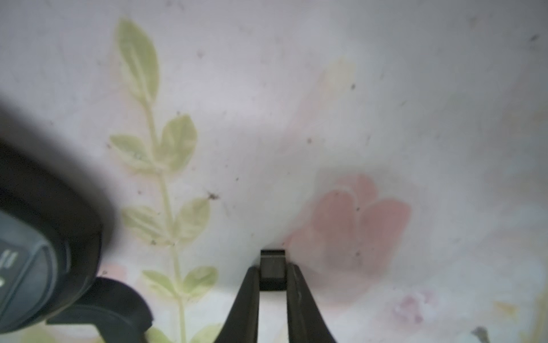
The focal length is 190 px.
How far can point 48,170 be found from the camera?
0.08 meters

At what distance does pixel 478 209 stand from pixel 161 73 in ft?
0.47

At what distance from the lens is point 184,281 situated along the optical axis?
3.90 inches

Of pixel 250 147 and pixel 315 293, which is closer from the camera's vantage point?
pixel 250 147

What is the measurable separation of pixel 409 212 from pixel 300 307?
2.45 inches

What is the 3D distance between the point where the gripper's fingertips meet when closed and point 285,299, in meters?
0.02

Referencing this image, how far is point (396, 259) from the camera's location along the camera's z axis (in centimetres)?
9.5

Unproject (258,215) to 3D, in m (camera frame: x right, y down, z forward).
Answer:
(-0.006, 0.020, 0.088)

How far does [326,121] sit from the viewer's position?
76 millimetres

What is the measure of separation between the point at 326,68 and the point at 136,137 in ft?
0.26

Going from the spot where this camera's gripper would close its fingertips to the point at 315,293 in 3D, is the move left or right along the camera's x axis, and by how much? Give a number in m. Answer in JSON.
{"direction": "right", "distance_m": 0.023}

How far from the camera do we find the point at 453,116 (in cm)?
7.5

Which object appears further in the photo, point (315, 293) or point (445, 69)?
point (315, 293)

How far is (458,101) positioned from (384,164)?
3.4 centimetres

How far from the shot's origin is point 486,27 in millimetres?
66

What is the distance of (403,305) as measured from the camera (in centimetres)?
10.3

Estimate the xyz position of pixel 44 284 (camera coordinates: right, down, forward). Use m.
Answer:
(-0.084, 0.040, 0.071)

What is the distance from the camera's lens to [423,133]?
3.03 inches

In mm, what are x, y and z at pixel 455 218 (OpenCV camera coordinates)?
(85, 22, 88)

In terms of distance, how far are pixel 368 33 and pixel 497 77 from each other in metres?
0.05

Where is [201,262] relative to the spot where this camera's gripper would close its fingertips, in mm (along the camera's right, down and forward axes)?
(-35, -7, 0)

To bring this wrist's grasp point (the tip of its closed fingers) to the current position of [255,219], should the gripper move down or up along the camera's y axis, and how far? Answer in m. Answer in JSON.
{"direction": "up", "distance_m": 0.029}

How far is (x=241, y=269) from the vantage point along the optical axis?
97 mm

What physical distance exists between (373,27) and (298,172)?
55 millimetres

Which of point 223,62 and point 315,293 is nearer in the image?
point 223,62
